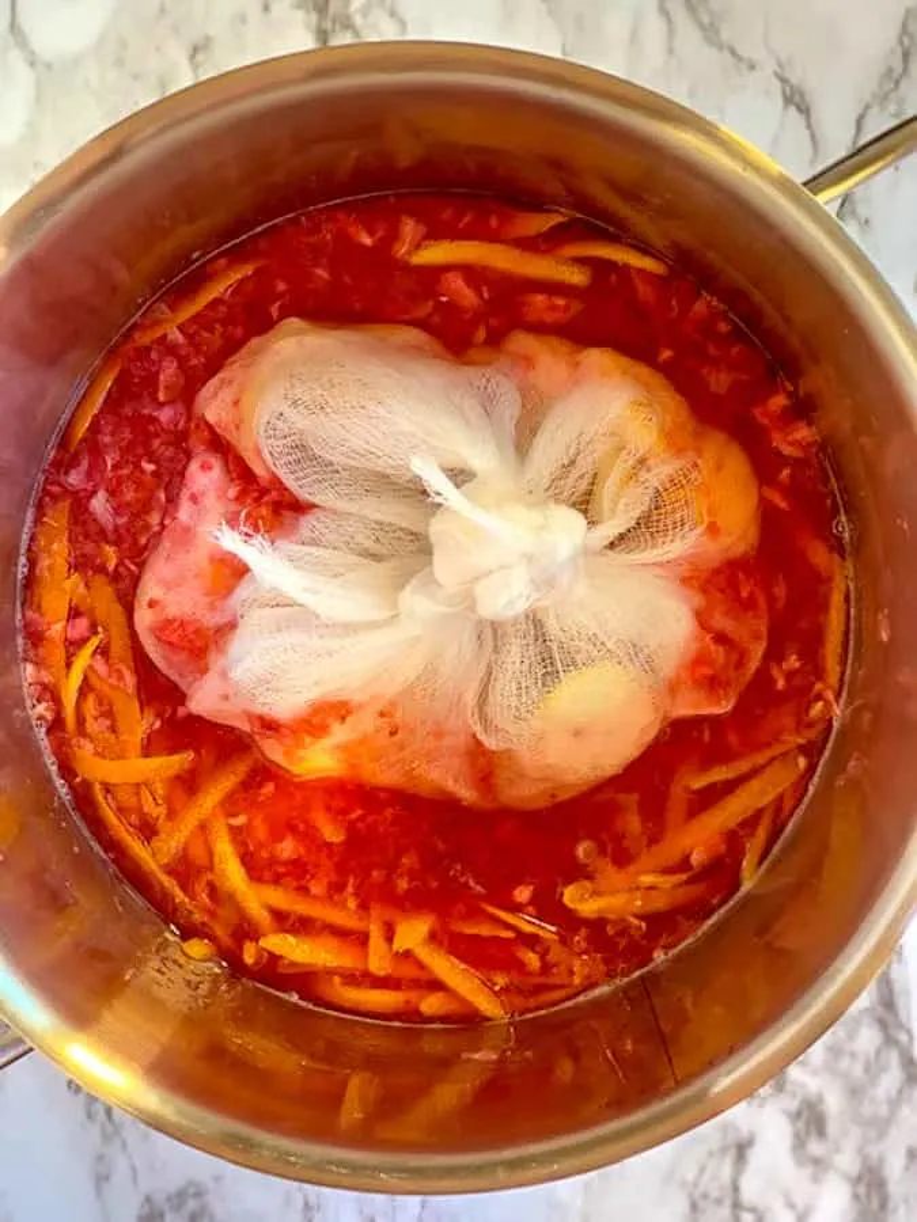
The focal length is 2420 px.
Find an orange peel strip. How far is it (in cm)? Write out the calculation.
Position in the image: (720, 816)
Edges: (568, 890), (804, 759)
Apparent size = sqrt((804 - 568)^2 + (890 - 759)^2) = 270 px
Real size: about 6.9 cm
Distance from the camera = focal length * real size / apparent size = 2420 * 6.9 / 270 = 61.8 cm
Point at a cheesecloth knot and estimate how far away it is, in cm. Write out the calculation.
Position in the image: (499, 543)
Edges: (410, 467), (573, 584)
Apparent size = sqrt((573 - 410)^2 + (584 - 467)^2) = 201 px
Real size: about 4.9 cm
Distance from the camera = focal length * real size / apparent size = 2420 * 4.9 / 201 = 59.0 cm
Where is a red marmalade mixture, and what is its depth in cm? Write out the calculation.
Position in the image: (371, 846)
Edges: (344, 208), (487, 1016)
Apparent size = sqrt((487 - 344)^2 + (1016 - 208)^2) = 821 px
Real size: about 21.2 cm
Distance from the camera = focal length * real size / apparent size = 2420 * 21.2 / 821 = 62.5 cm
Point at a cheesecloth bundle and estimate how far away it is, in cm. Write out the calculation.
Position in the image: (466, 558)
Edges: (218, 542), (751, 546)
Apparent size = sqrt((751 - 218)^2 + (546 - 542)^2) = 533 px
Real size: about 13.7 cm
Distance from the camera = focal length * real size / apparent size = 2420 * 13.7 / 533 = 62.2 cm
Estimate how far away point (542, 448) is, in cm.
61.8
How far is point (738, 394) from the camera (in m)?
0.625
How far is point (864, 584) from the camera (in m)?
0.617
